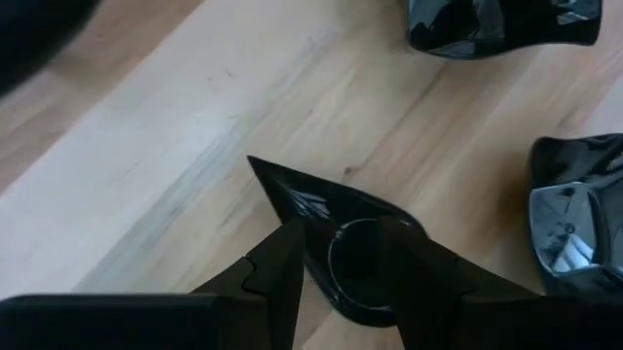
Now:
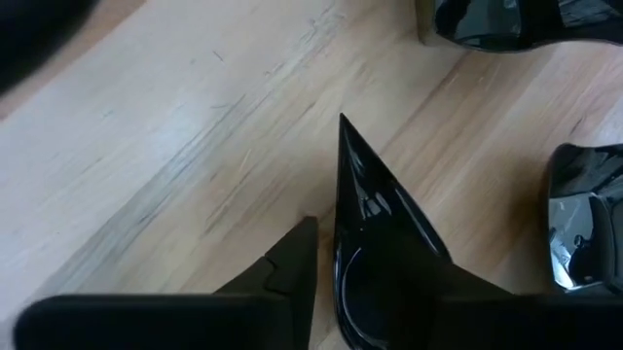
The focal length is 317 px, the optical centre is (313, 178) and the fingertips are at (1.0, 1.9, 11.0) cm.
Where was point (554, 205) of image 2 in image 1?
[537, 195]
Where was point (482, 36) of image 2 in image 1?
[460, 44]
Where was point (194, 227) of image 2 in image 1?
[212, 220]
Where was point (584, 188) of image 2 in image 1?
[570, 178]
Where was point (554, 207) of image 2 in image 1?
[537, 197]
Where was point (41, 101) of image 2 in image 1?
[90, 121]
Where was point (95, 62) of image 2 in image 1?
[130, 87]
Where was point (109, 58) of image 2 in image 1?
[141, 83]
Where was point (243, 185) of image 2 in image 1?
[253, 184]
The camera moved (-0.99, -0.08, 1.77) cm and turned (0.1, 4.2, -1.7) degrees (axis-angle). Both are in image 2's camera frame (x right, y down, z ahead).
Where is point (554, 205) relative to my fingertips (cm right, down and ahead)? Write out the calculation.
Match in image 1: (537, 195)
Lens distortion: small
Corrected for the turn = (537, 195) rotated by (-0.1, -4.2, 1.7) degrees = (503, 201)
Parallax in x = 503 - 554 = -51 px
Pixels from centre = 503 - 313 = 190 px
Depth = (focal length * move right - pixels from centre * move ahead) / parallax = (317 * (-0.99) - 190 * 1.77) / (-51) = (-313.83 - 336.3) / (-51) = -650.13 / (-51) = 12.7 cm
Right of the camera = (x - centre x) * depth / focal length = (554 - 313) * 12.7 / 317 = 9.7 cm
Down from the camera = (y - centre y) * depth / focal length = (205 - 178) * 12.7 / 317 = 1.1 cm
From the fingertips = (right, down, depth) - fingertips = (9.7, 1.1, 12.7) - (1.0, 1.9, 11.0) = (8.7, -0.8, 1.7) cm
Between the fingers? no
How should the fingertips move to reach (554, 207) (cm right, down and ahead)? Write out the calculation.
Match in image 1: (537, 197)
Lens distortion: small
Corrected for the turn = (537, 197) rotated by (-0.1, -4.2, 1.7) degrees = (503, 203)
Parallax in x = 503 - 554 = -51 px
Pixels from centre = 503 - 313 = 190 px
Depth = (focal length * move right - pixels from centre * move ahead) / parallax = (317 * (-0.99) - 190 * 1.77) / (-51) = (-313.83 - 336.3) / (-51) = -650.13 / (-51) = 12.7 cm
Right of the camera = (x - centre x) * depth / focal length = (554 - 313) * 12.7 / 317 = 9.7 cm
Down from the camera = (y - centre y) * depth / focal length = (207 - 178) * 12.7 / 317 = 1.2 cm
From the fingertips = (right, down, depth) - fingertips = (9.7, 1.2, 12.7) - (1.0, 1.9, 11.0) = (8.7, -0.7, 1.7) cm
Between the fingers? no
